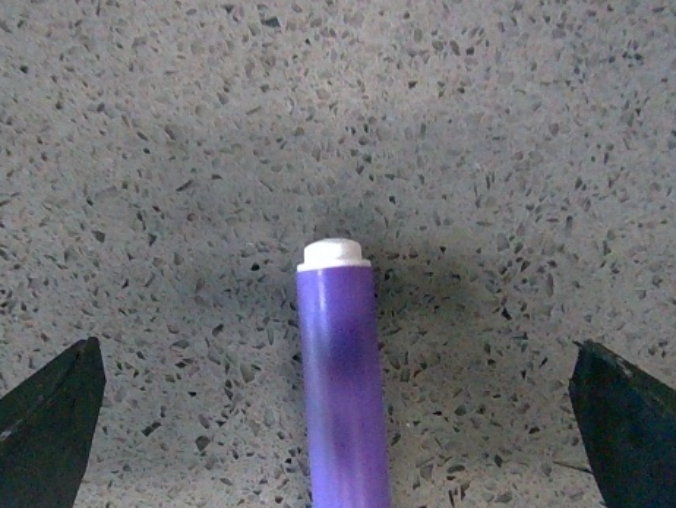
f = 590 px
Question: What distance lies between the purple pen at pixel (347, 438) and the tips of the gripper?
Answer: 2.2cm.

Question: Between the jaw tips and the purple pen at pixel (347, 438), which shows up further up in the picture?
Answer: The jaw tips.

